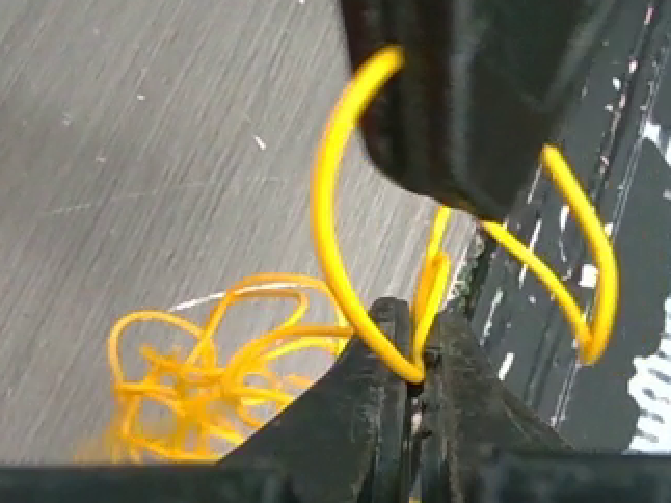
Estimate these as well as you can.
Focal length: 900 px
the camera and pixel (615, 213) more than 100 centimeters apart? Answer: No
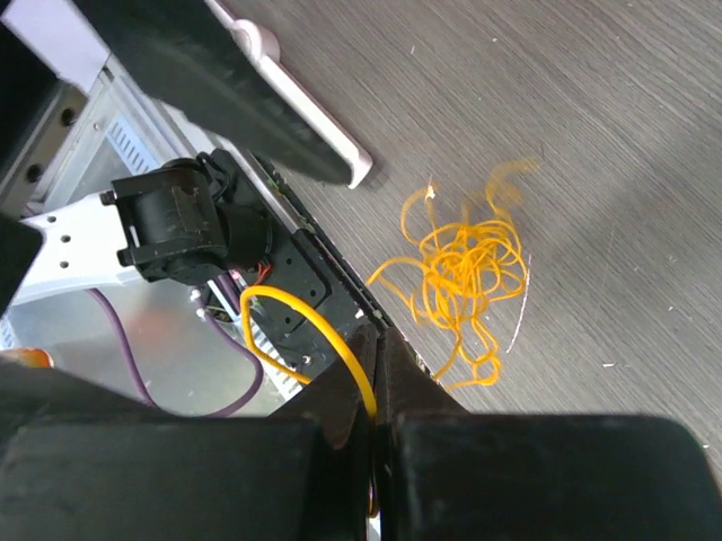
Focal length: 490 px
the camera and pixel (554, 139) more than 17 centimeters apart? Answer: Yes
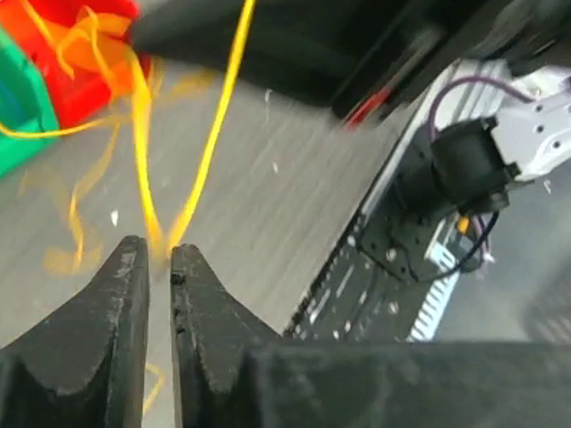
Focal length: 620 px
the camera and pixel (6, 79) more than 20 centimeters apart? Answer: Yes
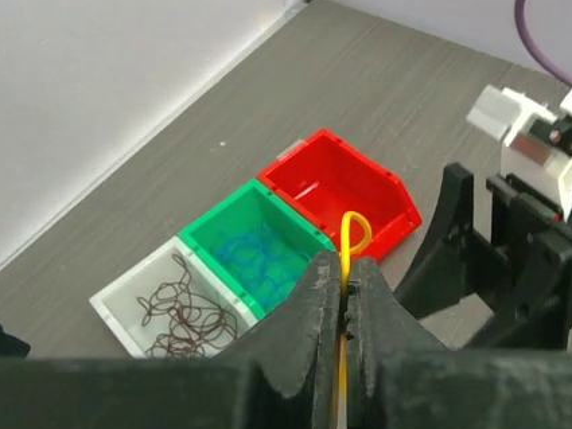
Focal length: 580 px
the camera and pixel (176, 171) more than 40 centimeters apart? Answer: Yes
